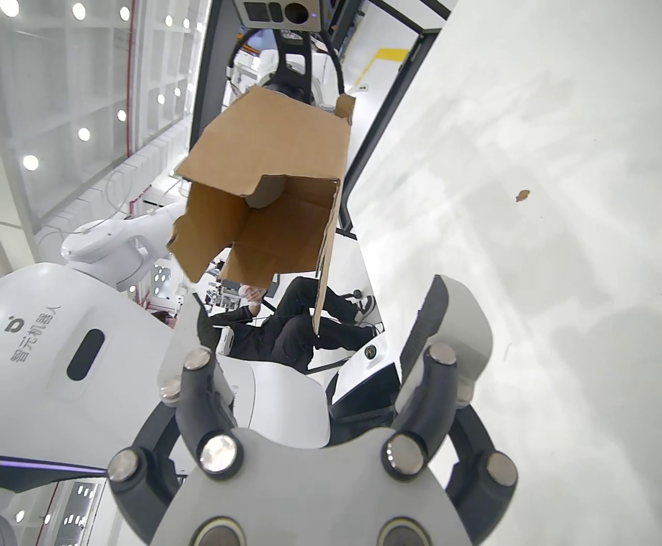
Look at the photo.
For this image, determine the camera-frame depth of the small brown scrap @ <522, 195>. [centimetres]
about 23.9 cm
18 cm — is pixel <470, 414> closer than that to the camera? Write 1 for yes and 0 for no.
1
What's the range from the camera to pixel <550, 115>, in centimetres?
about 22.5 cm
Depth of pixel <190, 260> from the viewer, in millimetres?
about 147 mm
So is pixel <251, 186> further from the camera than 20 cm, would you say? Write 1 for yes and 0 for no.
0
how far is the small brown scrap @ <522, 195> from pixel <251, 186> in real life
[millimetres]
about 269 mm
